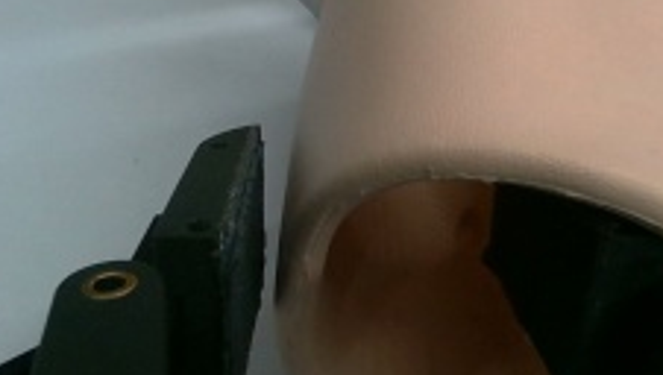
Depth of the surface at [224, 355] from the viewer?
8 centimetres.

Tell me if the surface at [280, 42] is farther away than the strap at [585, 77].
Yes.

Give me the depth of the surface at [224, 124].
19 centimetres.

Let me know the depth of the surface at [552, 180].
7 centimetres.

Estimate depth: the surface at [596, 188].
7 centimetres.

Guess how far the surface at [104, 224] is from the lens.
16 centimetres.

